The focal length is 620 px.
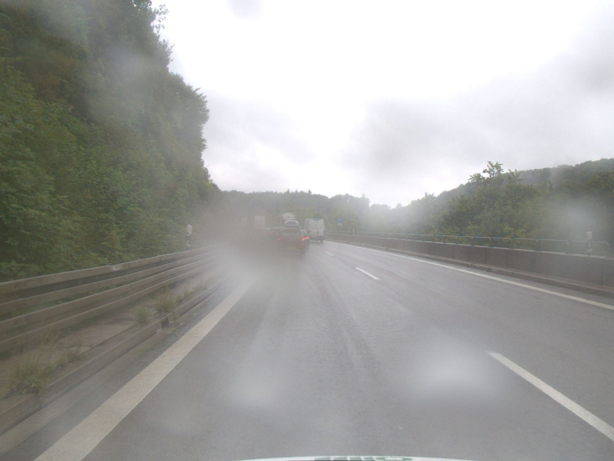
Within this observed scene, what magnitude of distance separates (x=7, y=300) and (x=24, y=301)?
316 mm

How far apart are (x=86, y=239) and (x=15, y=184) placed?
183 centimetres

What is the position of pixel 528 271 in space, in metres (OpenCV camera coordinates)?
(7.80, 1.36, 21.49)

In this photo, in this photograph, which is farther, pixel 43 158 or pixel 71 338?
pixel 43 158

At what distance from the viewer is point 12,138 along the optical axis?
30.8 ft

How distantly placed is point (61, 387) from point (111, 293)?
3936 millimetres

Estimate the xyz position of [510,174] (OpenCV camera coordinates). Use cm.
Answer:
(1651, -432, 4976)

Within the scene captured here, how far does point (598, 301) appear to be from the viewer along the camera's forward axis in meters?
13.7

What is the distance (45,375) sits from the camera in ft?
18.1

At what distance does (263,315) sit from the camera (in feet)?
36.5

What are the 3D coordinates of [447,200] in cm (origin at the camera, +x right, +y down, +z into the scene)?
(1303, -262, 5693)

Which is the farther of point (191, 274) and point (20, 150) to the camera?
point (191, 274)

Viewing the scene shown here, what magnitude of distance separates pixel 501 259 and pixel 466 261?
9.57 feet

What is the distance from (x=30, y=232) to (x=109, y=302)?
4.94 ft

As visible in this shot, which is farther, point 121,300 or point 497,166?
point 497,166

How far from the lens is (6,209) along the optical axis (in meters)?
8.75

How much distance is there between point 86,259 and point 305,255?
2434 cm

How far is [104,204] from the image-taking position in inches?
619

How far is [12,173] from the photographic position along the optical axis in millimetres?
8871

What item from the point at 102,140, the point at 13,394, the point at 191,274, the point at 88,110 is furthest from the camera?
the point at 88,110

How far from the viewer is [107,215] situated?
15128 mm

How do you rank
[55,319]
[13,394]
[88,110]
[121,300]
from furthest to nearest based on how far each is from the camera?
[88,110], [121,300], [55,319], [13,394]

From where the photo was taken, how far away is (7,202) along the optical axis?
8.98 metres
